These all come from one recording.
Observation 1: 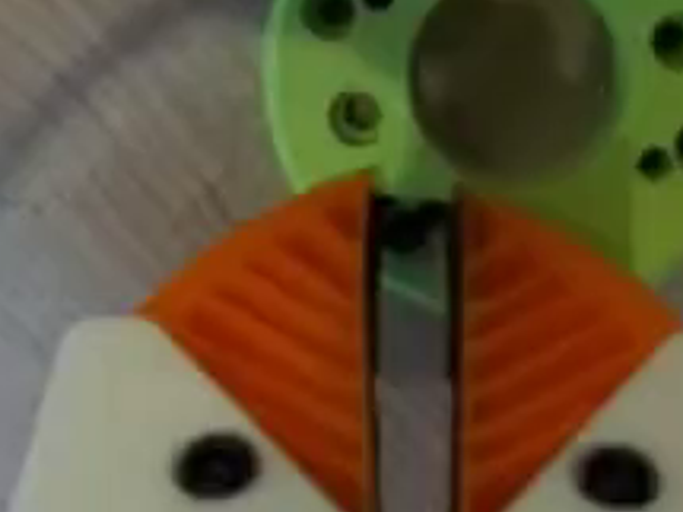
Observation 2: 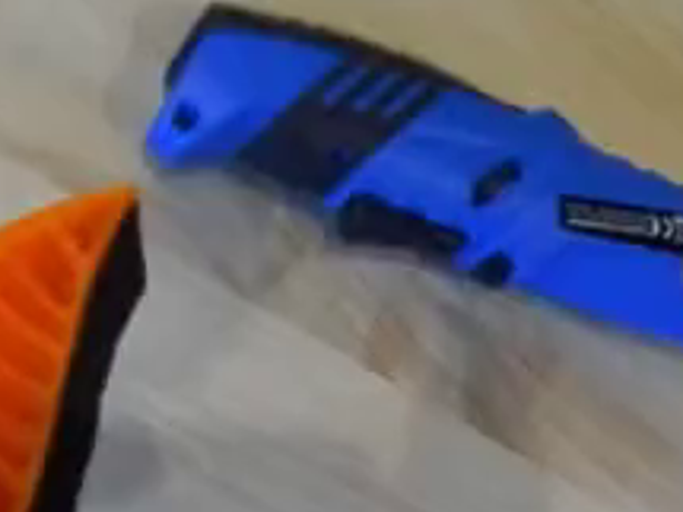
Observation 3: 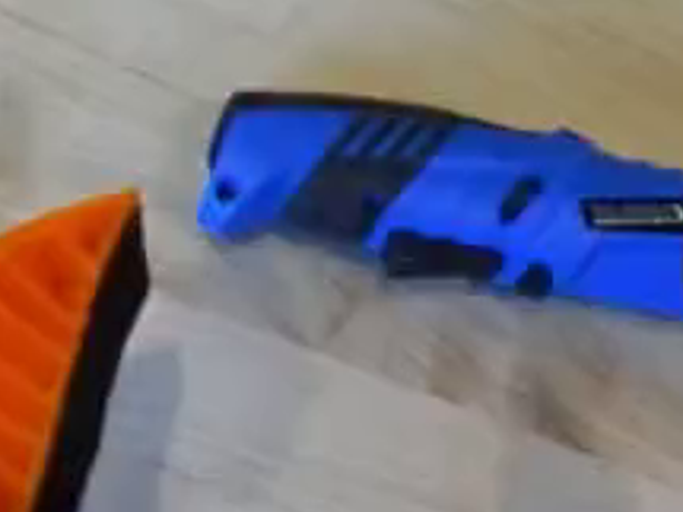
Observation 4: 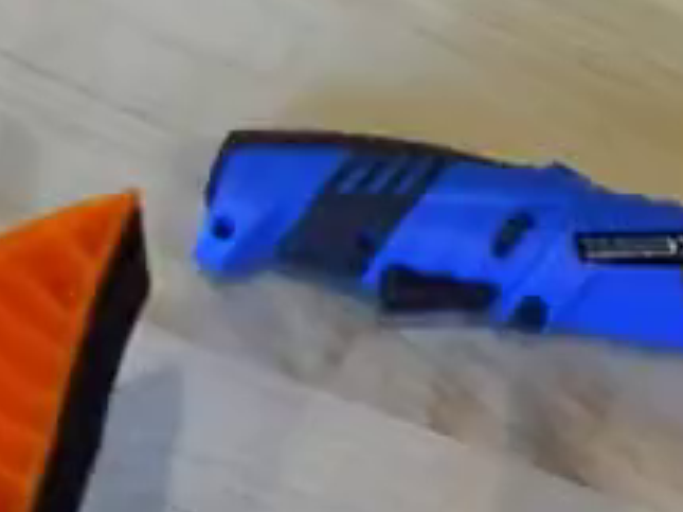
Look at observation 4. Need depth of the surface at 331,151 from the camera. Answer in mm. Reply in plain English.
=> I'd estimate 334 millimetres.
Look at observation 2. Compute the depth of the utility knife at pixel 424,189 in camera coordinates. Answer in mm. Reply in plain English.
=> I'd say 297 millimetres.
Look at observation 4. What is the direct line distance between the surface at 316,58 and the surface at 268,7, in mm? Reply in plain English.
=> Best guess: 24 millimetres.
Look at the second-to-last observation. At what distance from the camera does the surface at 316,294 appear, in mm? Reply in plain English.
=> About 351 millimetres.
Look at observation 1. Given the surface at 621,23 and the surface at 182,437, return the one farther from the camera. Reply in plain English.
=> Looks like the surface at 621,23.
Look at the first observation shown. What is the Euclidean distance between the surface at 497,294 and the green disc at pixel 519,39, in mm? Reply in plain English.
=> Roughly 57 millimetres in a straight line.
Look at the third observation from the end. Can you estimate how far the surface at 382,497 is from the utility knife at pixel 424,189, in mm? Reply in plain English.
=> Estimated: 87 millimetres.
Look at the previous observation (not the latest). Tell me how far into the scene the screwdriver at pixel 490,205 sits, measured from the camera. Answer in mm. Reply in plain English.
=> Maybe 327 millimetres.
